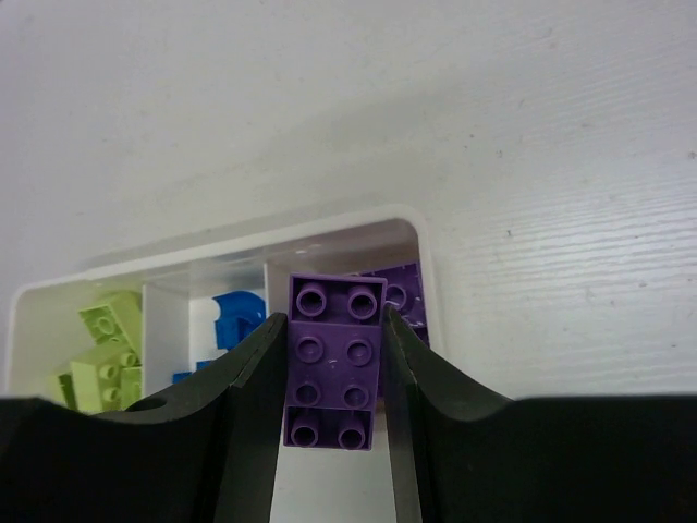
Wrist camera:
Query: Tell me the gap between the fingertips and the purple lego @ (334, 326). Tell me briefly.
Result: Roughly 8 millimeters.
